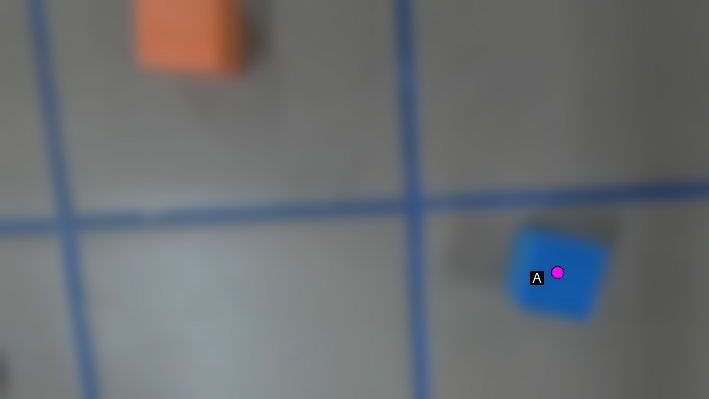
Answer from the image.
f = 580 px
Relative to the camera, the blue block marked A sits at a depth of 14.7 inches.
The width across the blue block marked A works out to 2.5 inches.
